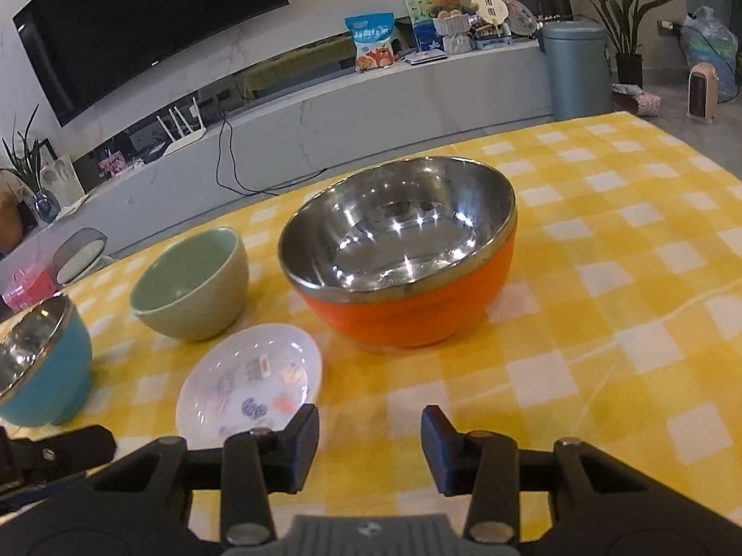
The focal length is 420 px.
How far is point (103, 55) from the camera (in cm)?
127.3
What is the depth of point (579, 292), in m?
0.230
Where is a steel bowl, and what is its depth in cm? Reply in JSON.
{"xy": [403, 253], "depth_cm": 25.0}
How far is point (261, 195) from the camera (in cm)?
162.9
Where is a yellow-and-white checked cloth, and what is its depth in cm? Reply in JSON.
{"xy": [653, 325], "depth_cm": 19.5}
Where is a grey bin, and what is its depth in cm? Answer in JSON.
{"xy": [576, 52], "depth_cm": 111.1}
